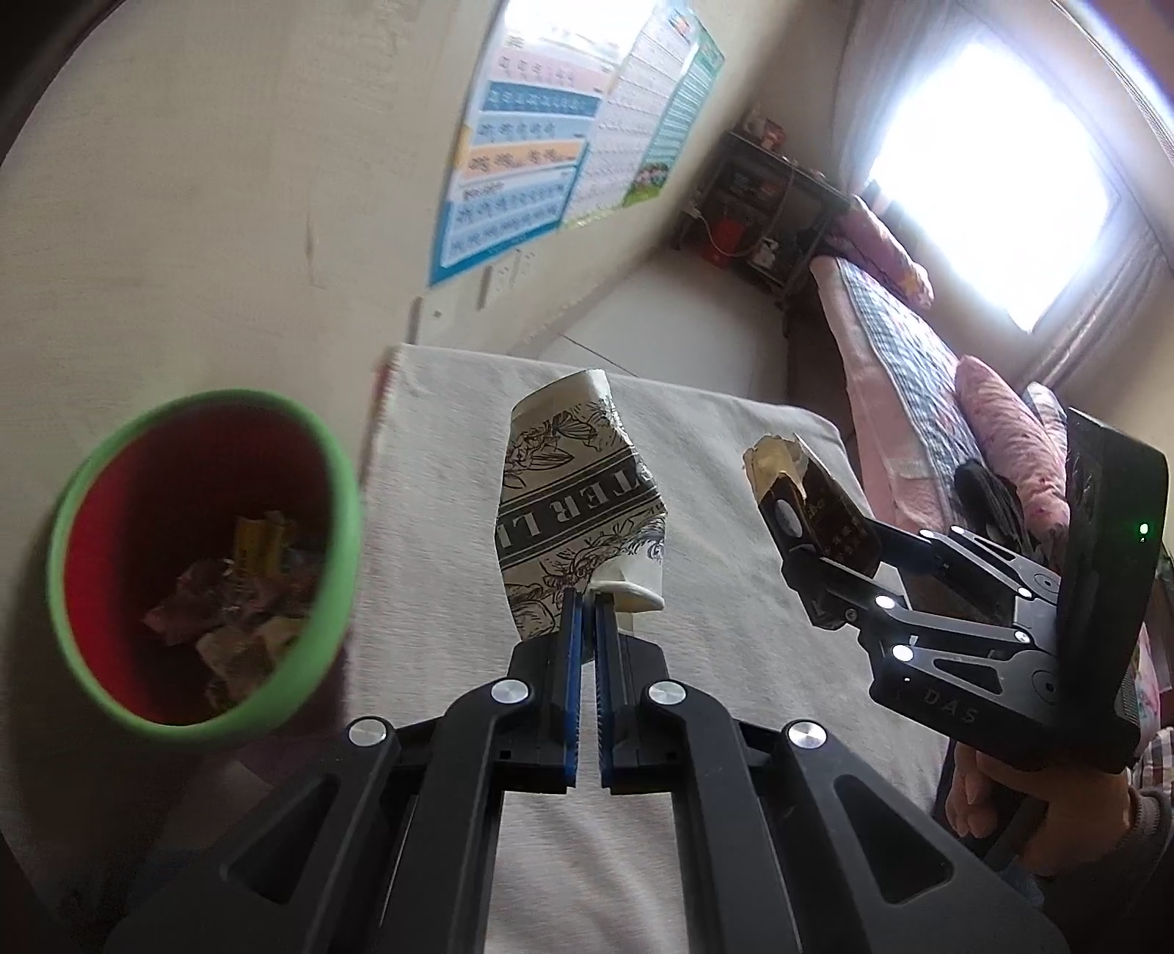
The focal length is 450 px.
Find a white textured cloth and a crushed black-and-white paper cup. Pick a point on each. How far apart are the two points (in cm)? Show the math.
White textured cloth: at (585, 875), depth ≈ 18.6 cm
Crushed black-and-white paper cup: at (580, 511), depth ≈ 13.2 cm
Gap in the image plane ≈ 20.8 cm
Depth gap = 18.6 - 13.2 = 5.4 cm
Distance = √(gap in the image plane² + depth gap²) = √(20.8² + 5.4²) = 21.5 cm
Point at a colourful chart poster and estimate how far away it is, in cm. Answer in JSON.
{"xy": [654, 160], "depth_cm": 101.0}
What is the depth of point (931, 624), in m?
0.115
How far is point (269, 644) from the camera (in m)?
0.243
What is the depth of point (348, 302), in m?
0.401
